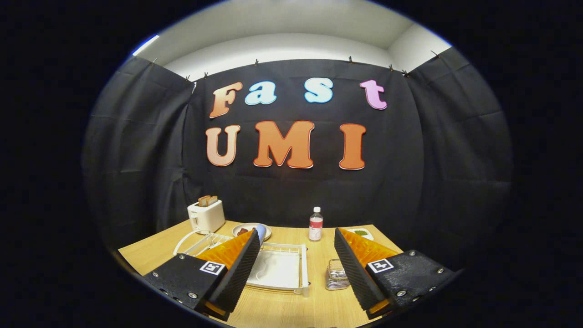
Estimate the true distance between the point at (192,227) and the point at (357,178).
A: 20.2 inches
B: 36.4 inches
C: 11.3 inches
B
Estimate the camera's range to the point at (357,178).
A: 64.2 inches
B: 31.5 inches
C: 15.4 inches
B
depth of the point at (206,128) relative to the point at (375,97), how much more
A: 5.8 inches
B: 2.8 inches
A
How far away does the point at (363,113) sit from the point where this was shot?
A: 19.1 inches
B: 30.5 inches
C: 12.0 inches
B
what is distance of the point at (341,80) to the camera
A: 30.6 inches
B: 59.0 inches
A
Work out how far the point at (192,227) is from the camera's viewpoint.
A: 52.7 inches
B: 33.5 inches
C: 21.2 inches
C
